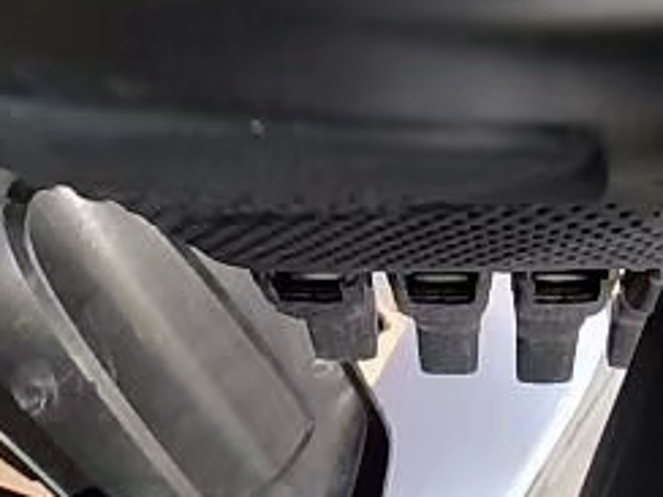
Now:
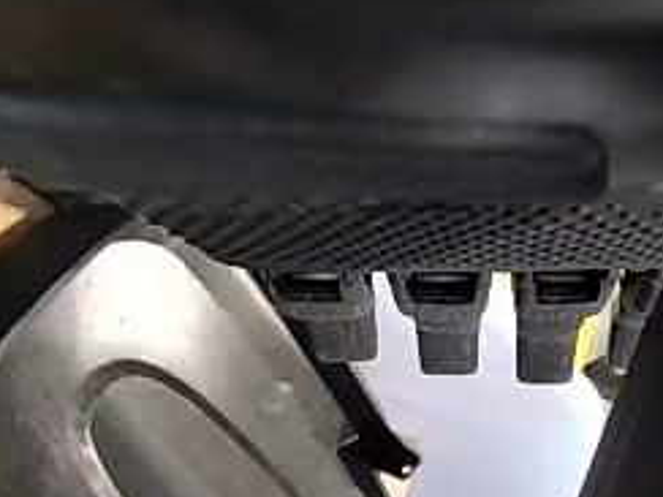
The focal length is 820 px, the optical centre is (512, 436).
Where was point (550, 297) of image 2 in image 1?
on the gripper
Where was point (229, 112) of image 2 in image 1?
on the gripper
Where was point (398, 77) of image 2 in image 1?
on the gripper
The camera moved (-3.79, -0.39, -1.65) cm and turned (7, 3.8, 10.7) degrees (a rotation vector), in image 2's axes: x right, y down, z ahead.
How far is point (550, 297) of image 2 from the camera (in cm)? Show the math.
Same point in image 1: it moves with the camera, so can't triangulate
Depth by eye ≈ 13.7 cm
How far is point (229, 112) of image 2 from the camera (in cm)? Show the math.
Same point in image 1: it moves with the camera, so can't triangulate
Depth by eye ≈ 5.2 cm
